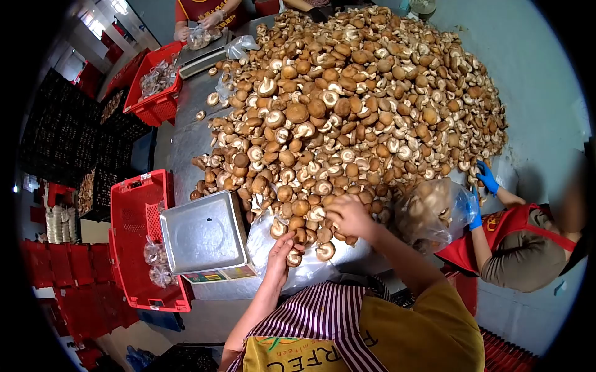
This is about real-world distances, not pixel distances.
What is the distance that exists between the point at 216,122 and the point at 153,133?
1735 millimetres

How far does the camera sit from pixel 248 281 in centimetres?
62.1

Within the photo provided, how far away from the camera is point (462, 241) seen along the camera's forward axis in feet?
1.86

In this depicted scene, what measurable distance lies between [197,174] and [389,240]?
72.9 centimetres

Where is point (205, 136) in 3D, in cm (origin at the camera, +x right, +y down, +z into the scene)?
(-43.8, -21.9, 73.8)

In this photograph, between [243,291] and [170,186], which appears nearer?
[243,291]

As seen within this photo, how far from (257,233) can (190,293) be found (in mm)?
447

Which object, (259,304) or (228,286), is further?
(228,286)

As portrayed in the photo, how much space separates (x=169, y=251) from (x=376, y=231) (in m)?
0.70

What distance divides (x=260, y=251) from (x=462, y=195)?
2.204 ft

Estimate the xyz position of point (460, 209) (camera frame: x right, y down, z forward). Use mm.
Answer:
(508, 79, 472)

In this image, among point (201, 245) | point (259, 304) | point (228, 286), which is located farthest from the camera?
point (228, 286)

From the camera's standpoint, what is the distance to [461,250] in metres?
0.56

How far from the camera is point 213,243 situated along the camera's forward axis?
1.819 feet

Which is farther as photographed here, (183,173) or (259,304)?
(183,173)

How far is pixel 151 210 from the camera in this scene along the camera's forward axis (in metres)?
0.90

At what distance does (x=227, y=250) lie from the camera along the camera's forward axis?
0.55 metres

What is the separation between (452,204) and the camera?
502 mm

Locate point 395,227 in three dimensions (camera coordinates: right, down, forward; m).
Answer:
(0.294, 0.136, 0.565)

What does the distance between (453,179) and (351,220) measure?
57.3 centimetres

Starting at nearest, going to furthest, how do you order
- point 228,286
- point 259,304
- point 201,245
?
point 259,304
point 201,245
point 228,286

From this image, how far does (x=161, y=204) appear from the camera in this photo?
80.8 centimetres

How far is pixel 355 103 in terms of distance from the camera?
51.1 centimetres
